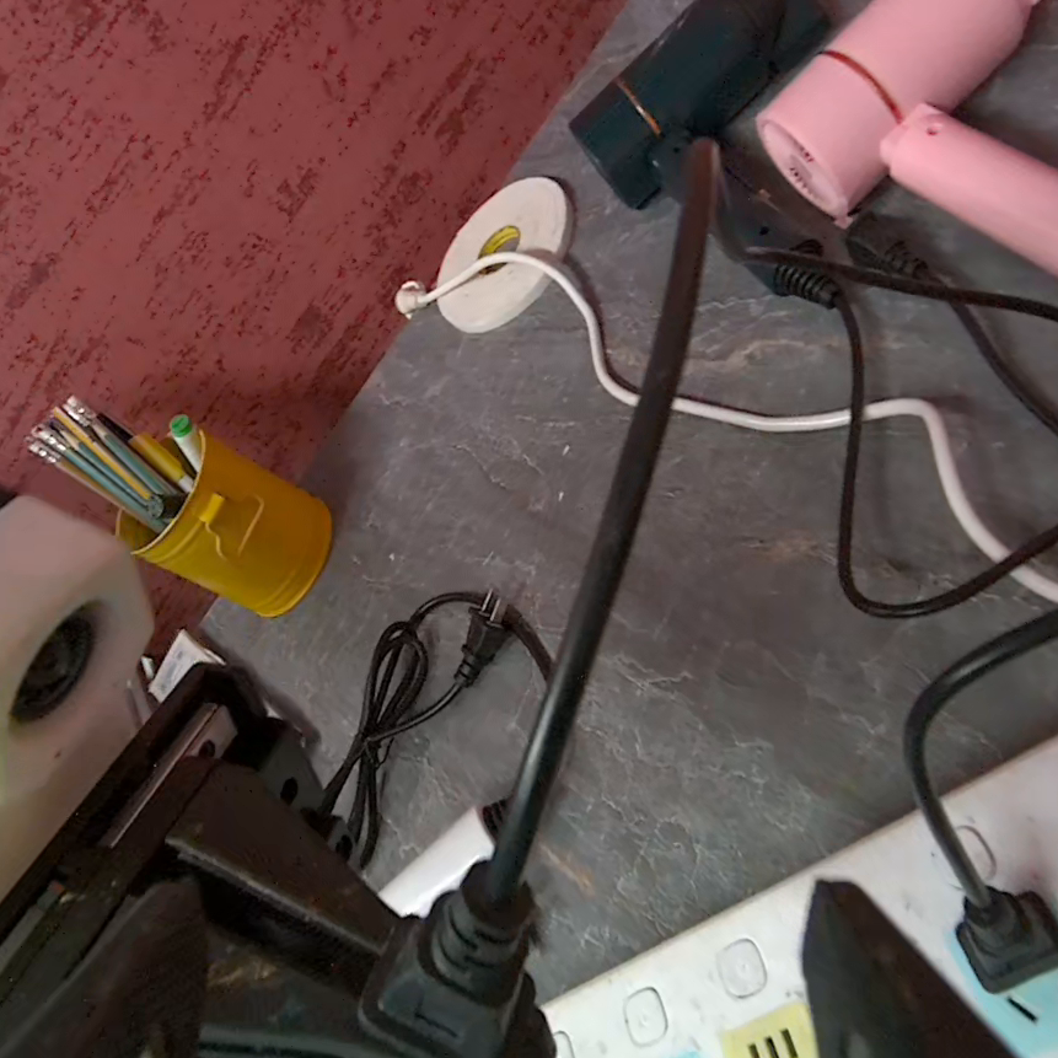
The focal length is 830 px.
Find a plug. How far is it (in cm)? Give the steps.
Location: (1014, 939)
Edge pixels: (964, 957), (1052, 913)
Apparent size = sqrt((1052 - 964)^2 + (957 - 913)^2) = 98 px
Actual size ≈ 2.8 cm
Depth = focal length * actual size / apparent size = 830 * 2.8 / 98 = 23.7 cm
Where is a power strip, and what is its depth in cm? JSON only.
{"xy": [686, 1037], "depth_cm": 29.4}
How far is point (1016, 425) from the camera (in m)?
0.343
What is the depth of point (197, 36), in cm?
58.2
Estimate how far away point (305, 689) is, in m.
0.558
